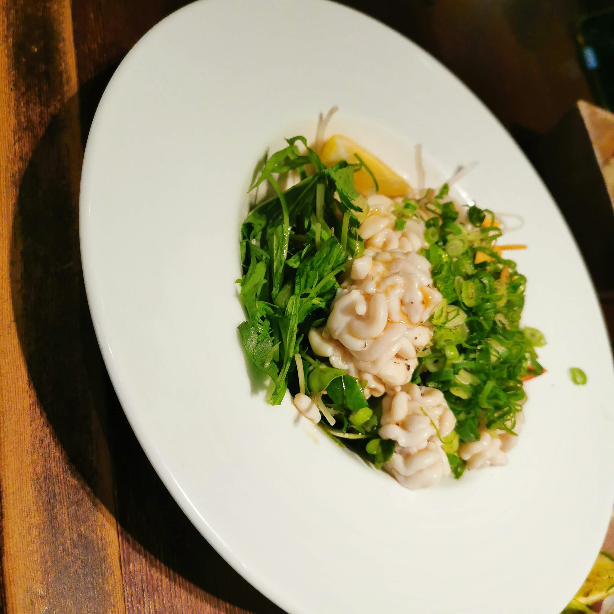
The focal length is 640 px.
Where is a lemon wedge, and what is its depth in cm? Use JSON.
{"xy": [362, 176], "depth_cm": 27.1}
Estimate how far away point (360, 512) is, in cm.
21.5
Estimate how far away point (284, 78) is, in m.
0.249
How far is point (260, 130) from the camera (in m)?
0.239
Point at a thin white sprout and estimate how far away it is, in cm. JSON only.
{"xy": [419, 168], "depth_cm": 29.9}
